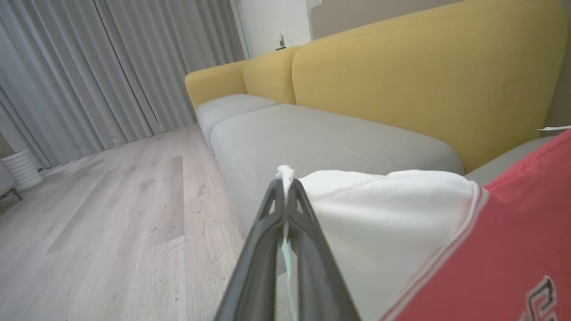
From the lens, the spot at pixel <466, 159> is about 2.0 feet away.
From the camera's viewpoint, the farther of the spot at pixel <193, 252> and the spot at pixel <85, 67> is the spot at pixel <85, 67>.
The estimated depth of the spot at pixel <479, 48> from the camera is 1.6 feet.
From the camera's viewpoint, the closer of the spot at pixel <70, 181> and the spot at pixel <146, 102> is the spot at pixel <70, 181>.
